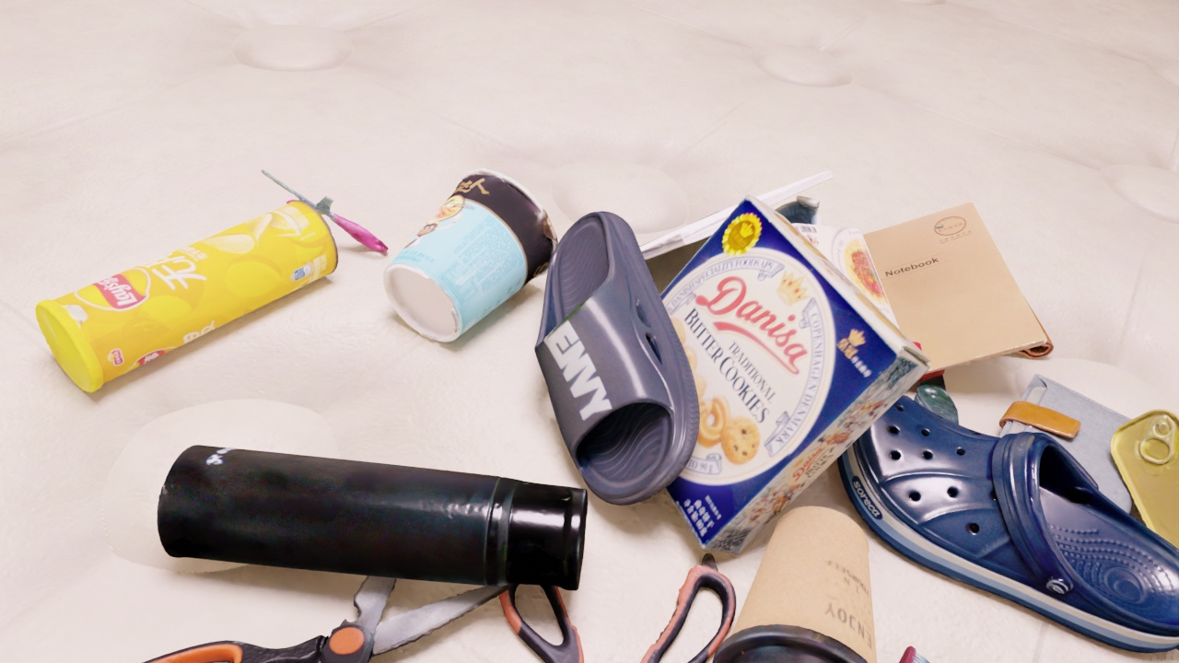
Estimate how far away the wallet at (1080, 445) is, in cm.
66.3
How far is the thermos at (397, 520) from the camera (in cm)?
51.6
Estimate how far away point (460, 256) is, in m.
0.65
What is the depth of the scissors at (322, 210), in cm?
74.4
